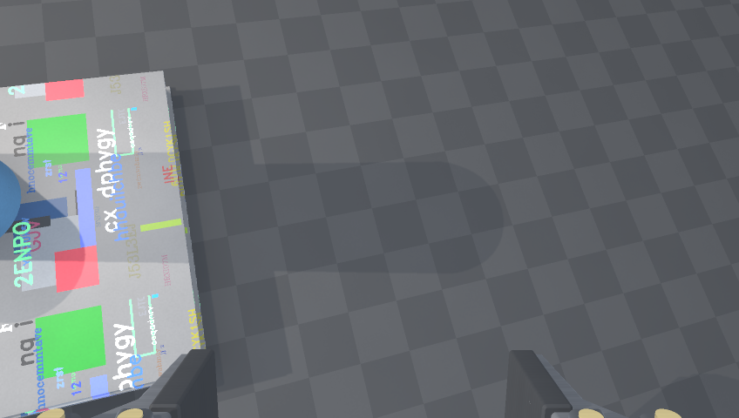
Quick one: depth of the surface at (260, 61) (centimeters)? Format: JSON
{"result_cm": 22.8}
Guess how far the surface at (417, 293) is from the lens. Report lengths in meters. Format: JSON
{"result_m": 0.205}
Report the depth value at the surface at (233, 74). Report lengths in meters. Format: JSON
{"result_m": 0.223}
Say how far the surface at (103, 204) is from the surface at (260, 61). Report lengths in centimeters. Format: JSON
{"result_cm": 9.5}
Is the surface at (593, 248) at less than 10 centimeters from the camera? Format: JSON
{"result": false}
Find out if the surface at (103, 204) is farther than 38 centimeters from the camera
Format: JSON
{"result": false}
